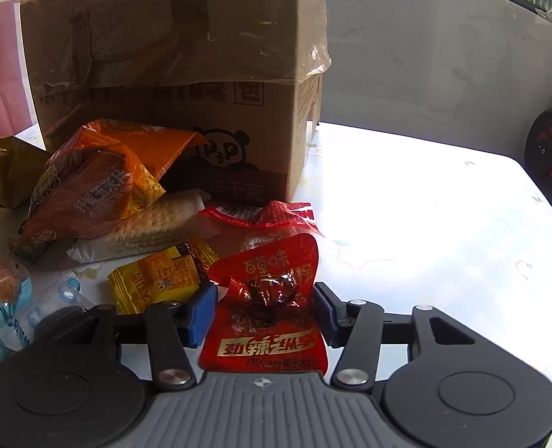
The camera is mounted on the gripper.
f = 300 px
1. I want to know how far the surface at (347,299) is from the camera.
17.2 cm
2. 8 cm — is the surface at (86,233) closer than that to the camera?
No
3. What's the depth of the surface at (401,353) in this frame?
13.7 cm
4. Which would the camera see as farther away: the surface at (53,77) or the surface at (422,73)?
The surface at (422,73)
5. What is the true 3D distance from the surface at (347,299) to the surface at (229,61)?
16.2 cm
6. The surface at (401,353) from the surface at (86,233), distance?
19.3 cm
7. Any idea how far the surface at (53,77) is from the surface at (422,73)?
147.2 cm
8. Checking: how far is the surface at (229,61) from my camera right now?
17.0 cm
